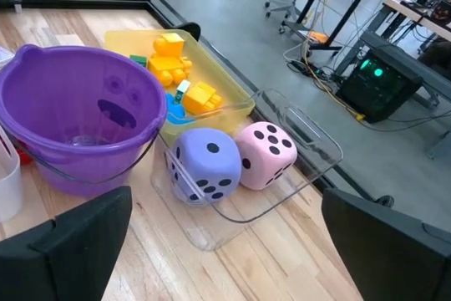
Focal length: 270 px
Input: To separate the pink die at (x=266, y=147) from the gripper, is it good advice to move the pink die at (x=266, y=147) toward the camera image's left?
Output: no
Input: As the wrist camera sees it, which direction, left or right, brings the gripper toward contact with the pink die at (x=266, y=147)?
Output: right
